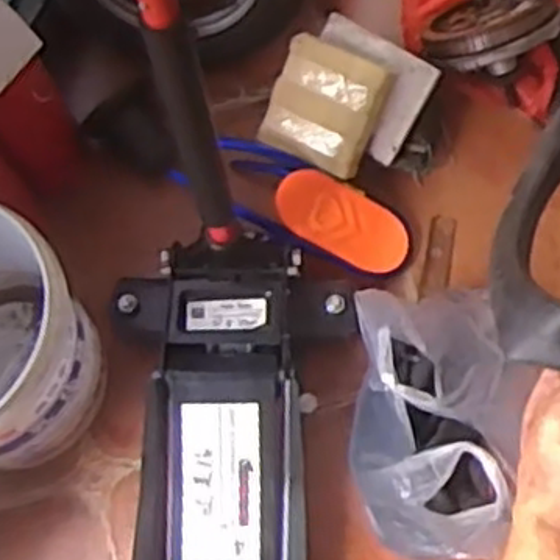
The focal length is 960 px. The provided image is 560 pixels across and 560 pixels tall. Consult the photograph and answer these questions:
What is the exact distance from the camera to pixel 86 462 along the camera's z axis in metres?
1.361

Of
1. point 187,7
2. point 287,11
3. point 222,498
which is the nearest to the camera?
point 222,498

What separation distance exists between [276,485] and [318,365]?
0.184 meters

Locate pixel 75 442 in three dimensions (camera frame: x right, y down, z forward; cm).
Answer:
(-27.7, 22.0, 135.1)

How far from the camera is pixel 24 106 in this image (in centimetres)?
125.3

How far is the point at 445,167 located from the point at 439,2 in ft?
0.799

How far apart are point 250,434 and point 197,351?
0.132m

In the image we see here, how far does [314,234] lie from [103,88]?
1.502 feet

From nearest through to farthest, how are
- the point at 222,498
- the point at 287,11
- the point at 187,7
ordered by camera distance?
the point at 222,498
the point at 287,11
the point at 187,7

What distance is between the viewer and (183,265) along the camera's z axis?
130.8 centimetres

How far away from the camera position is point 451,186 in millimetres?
1422

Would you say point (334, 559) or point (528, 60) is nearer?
point (334, 559)

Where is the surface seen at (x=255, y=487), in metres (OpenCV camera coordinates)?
(-0.030, 0.258, 1.227)

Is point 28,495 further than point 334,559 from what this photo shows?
Yes

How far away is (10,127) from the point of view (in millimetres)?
1235

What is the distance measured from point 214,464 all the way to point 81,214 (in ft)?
1.367

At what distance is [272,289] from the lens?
1267mm

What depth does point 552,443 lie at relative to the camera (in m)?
0.411

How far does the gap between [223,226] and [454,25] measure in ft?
1.645

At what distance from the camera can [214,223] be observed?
1.187 m

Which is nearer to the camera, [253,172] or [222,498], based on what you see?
[222,498]

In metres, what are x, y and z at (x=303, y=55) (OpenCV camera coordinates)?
(0.032, -0.307, 1.300)

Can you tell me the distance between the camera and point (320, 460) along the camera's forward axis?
4.316ft
